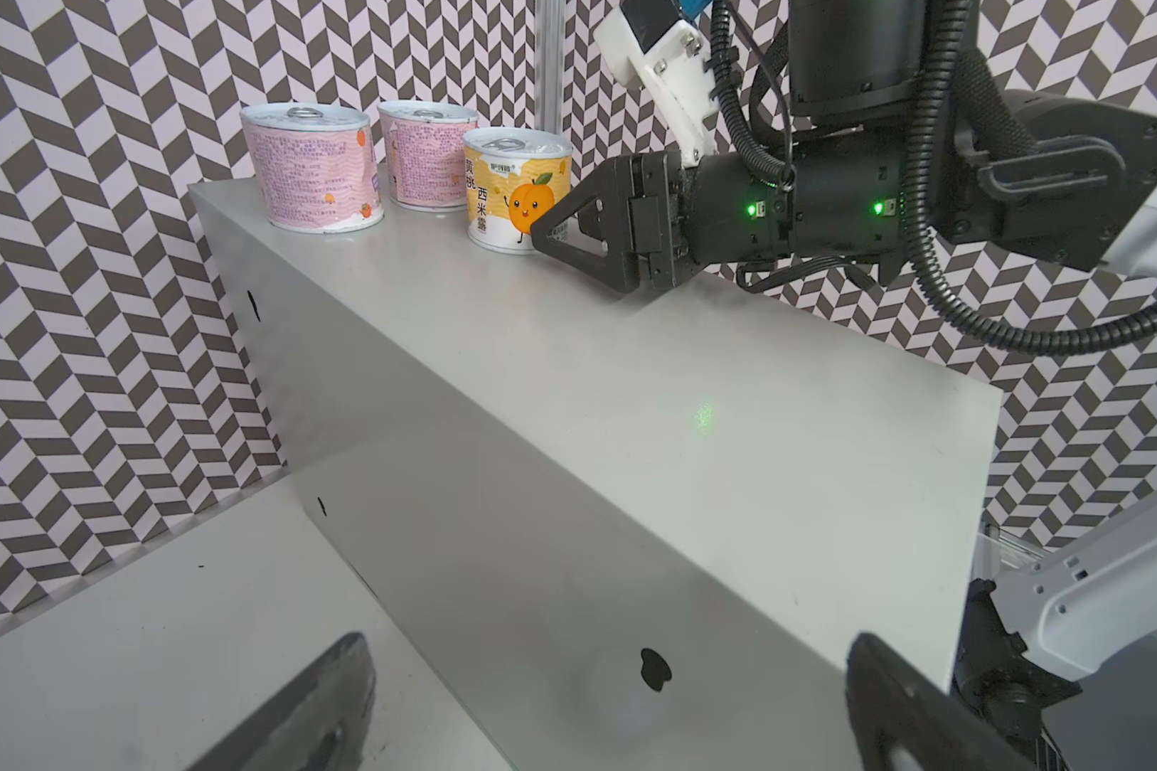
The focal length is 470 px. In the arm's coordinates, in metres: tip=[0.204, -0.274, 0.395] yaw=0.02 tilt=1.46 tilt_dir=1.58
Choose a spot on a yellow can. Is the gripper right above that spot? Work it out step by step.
Yellow can: pixel (518, 164)
Spot straight below the gripper: (586, 742)
Offset right in the image ≈ -0.050 m
Offset up in the image ≈ 0.282 m
Image right, in the arm's axes = (cos(yaw), sin(yaw)) = (cos(0.02), sin(0.02)) = (1.000, 0.020)
Image up, in the arm's axes = (-sin(yaw), cos(yaw)) = (-0.020, 1.000)
Move = offset right * image right + offset up * image up = -0.050 * (1.000, 0.020) + 0.282 * (-0.020, 1.000) = (-0.056, 0.281) m
Target = tip + move = (0.204, -0.274) + (-0.056, 0.281) = (0.148, 0.007) m
Distance to move = sqrt((-0.056)^2 + 0.281^2) = 0.287 m
Lined up (within 0.02 m)? 0.287 >= 0.02, so no
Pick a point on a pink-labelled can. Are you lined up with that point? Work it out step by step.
Pink-labelled can: pixel (309, 144)
Spot straight below the gripper: (586, 742)
Offset right in the image ≈ -0.180 m
Offset up in the image ≈ 0.276 m
Image right, in the arm's axes = (cos(yaw), sin(yaw)) = (cos(0.02), sin(0.02)) = (1.000, 0.020)
Image up, in the arm's axes = (-sin(yaw), cos(yaw)) = (-0.020, 1.000)
Move = offset right * image right + offset up * image up = -0.180 * (1.000, 0.020) + 0.276 * (-0.020, 1.000) = (-0.186, 0.272) m
Target = tip + move = (0.204, -0.274) + (-0.186, 0.272) = (0.018, -0.002) m
Distance to move = sqrt((-0.186)^2 + 0.272^2) = 0.330 m
Lined up (within 0.02 m)? 0.330 >= 0.02, so no
